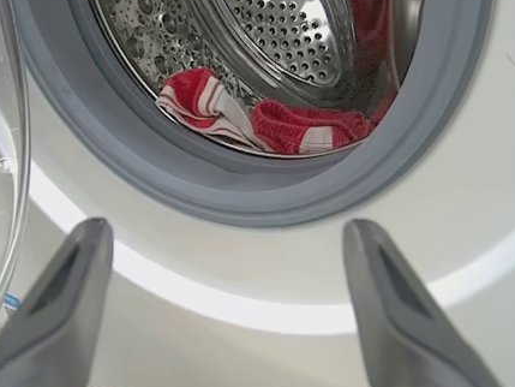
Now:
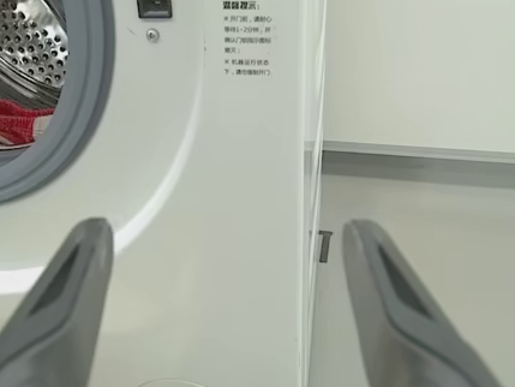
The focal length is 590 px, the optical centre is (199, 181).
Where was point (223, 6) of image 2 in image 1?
out of view
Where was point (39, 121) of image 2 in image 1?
[312, 133]
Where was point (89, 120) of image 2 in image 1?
[414, 154]
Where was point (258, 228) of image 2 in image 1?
out of view
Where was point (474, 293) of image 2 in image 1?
out of view
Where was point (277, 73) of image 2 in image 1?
out of view
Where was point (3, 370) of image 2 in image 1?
on the gripper
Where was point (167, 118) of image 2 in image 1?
out of view
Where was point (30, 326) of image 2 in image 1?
on the gripper
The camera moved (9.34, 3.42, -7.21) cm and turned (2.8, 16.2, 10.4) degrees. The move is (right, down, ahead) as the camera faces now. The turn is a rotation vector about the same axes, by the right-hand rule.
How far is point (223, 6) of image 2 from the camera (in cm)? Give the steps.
Same point in image 1: out of view, so can't triangulate
Depth by eye ≈ 33.0 cm
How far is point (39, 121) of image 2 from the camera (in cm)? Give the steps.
Same point in image 1: (312, 133)
Lens distortion: small
With the camera's turn undone = (312, 133) rotated by (-2.8, -16.2, -10.4) degrees = (137, 158)
Shift in x = 137 - 39 = 98 px
Pixels from centre = 137 - 199 = -62 px
Depth = (focal length * move right - pixels from centre * move ahead) / shift = (590 * 9.34 - (-62) * (-7.21)) / 98 = (5510.6 - 447.02) / 98 = 5063.58 / 98 = 51.7 cm
